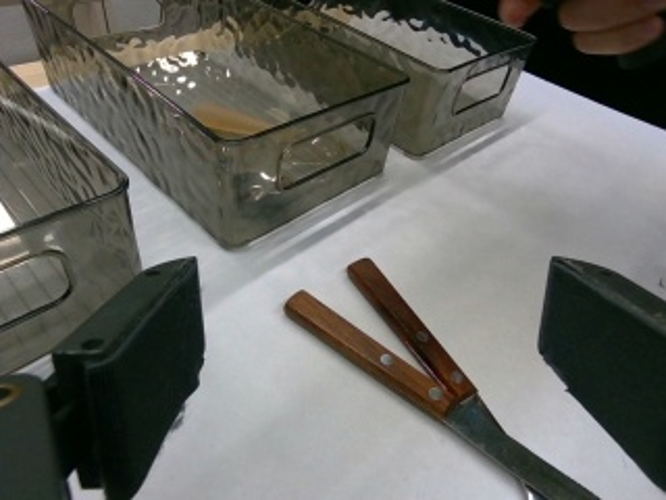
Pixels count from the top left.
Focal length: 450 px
Q: Let me check the distance from pixel (x=61, y=328) to pixel (x=473, y=132). Measure in inches. No need to be exact.
A: ~14 inches
Q: Let me know the depth of pixel (x=473, y=132). Measure in inches. No need to be exact.
A: About 17 inches.
Q: Could you estimate how far pixel (x=450, y=123) is from the camera, in inches? No need to be exact.
A: Roughly 15 inches.
Q: What is the depth value of pixel (x=175, y=111), in inches? No need to be exact.
A: Estimated at 9 inches.
Q: Please determine how far apart pixel (x=450, y=123) and pixel (x=413, y=230) are. Measure in inches. No need to be exact.
A: That's roughly 5 inches.
Q: For this photo, is pixel (x=61, y=328) or pixel (x=413, y=230) closer to the camera?
A: Pixel (x=61, y=328), it seems.
